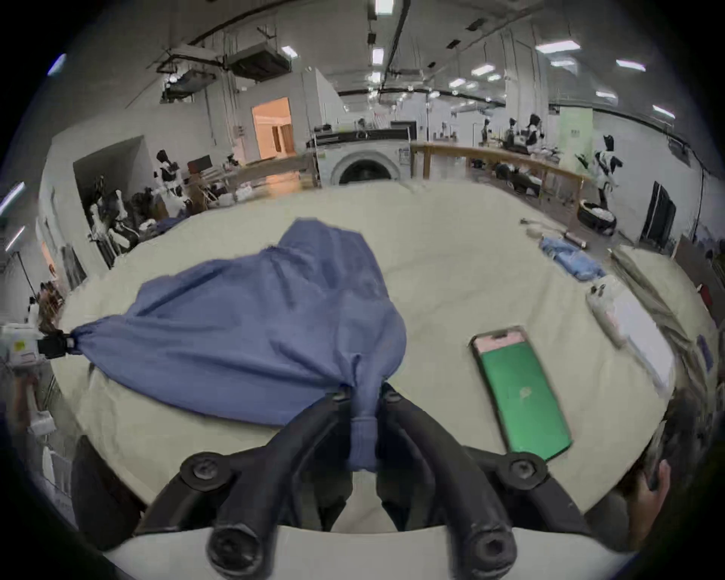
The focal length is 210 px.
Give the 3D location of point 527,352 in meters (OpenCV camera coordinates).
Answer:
(0.194, 0.074, 0.197)

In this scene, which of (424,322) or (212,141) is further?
(212,141)

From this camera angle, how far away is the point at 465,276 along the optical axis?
1.062 feet

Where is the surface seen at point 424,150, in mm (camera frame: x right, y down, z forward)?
(384, -866, 1115)

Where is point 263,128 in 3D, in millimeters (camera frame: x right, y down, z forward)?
(-2835, -4649, 4585)

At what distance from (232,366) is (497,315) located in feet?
1.032

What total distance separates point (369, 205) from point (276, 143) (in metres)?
6.408

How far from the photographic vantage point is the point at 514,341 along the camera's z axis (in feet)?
0.696

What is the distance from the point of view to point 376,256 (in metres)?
0.385

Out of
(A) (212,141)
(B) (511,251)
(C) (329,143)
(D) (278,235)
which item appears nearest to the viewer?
(B) (511,251)

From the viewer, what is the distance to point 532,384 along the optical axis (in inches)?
6.59

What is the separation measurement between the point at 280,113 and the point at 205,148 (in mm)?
2267

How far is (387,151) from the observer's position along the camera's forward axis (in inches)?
44.77

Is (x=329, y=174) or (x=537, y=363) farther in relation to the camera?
(x=329, y=174)

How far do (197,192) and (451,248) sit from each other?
5008 millimetres

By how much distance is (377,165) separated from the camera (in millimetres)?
1216

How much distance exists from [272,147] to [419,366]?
694.8 centimetres

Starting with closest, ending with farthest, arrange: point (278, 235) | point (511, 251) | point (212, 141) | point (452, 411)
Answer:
point (452, 411) → point (511, 251) → point (278, 235) → point (212, 141)

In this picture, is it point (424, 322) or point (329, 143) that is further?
point (329, 143)

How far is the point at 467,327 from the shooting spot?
0.248 m

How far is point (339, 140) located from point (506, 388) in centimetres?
139.7

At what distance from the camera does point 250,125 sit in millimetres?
4347

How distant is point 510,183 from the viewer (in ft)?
9.859
